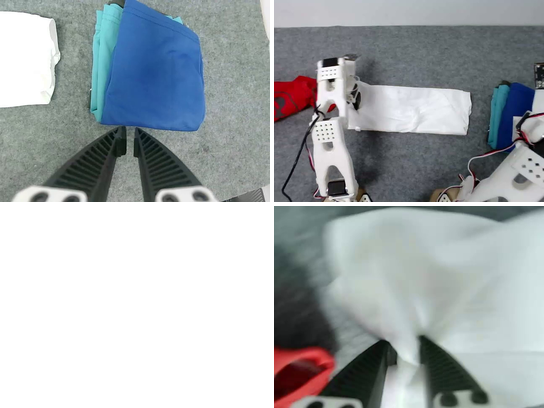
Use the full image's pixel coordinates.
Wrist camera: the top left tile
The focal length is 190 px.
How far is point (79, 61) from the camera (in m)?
0.294
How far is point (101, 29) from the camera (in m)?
0.260
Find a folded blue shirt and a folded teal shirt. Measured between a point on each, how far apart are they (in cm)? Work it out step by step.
Folded blue shirt: at (155, 71), depth ≈ 27.6 cm
Folded teal shirt: at (100, 63), depth ≈ 26.6 cm
Gap across the image ≈ 7.9 cm
Depth gap = 27.6 − 26.6 = 1.0 cm
Straight-line distance = √(gap across the image² + depth gap²) = √(7.9² + 1.0²) = 8.0 cm
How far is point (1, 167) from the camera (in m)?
0.255
